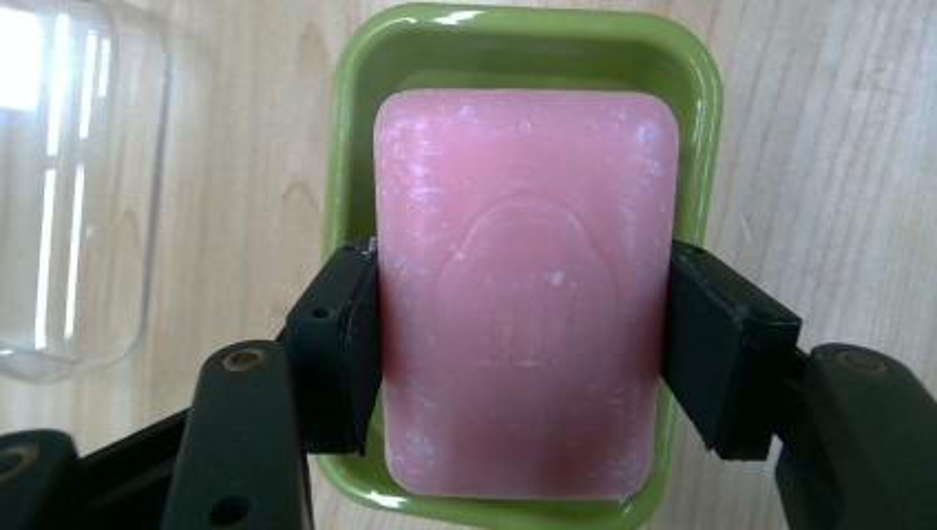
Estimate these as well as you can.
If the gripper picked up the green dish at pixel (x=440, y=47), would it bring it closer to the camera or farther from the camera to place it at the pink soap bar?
Closer
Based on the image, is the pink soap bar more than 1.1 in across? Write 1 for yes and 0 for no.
1
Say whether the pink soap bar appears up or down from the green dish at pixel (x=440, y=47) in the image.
Down
